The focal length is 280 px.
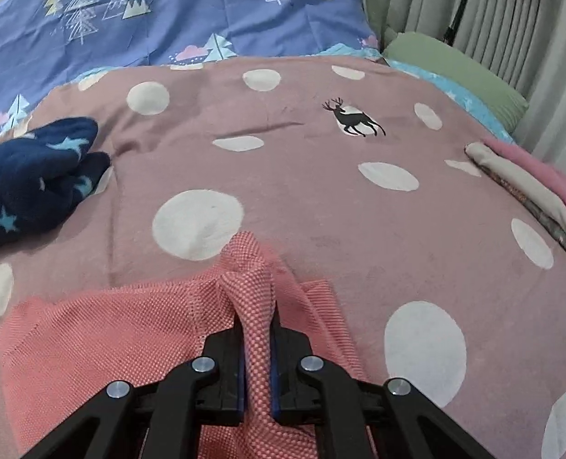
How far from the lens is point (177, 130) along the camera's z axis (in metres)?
0.37

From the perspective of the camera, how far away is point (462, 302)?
16.6cm

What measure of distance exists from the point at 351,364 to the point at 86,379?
0.13 metres

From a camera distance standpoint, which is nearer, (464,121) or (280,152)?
(280,152)

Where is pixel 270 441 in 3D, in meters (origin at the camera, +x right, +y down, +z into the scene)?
(-0.002, 0.064, 0.066)

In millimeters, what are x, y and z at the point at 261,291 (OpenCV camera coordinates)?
(-8, 23, 100)

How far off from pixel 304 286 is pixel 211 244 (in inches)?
2.63

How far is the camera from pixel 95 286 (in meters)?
0.15

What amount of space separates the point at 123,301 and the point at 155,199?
98 mm

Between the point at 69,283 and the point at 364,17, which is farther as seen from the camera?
the point at 364,17

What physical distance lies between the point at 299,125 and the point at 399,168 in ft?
0.58

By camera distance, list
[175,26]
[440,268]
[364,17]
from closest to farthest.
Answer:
[440,268], [175,26], [364,17]

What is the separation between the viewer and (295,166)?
269 mm

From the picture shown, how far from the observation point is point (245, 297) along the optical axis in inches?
3.84

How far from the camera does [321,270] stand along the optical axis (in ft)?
0.56

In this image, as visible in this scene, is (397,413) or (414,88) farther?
(414,88)

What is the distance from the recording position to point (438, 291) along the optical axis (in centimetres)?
17.1

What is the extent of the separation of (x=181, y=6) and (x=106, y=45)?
9.45 inches

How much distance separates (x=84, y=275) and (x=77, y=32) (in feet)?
2.58

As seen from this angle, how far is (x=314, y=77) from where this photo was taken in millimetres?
474

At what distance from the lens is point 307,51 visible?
0.72m

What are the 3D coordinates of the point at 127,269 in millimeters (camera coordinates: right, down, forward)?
(-101, 26, 162)

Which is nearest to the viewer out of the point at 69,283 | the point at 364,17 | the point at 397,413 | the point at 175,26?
the point at 397,413
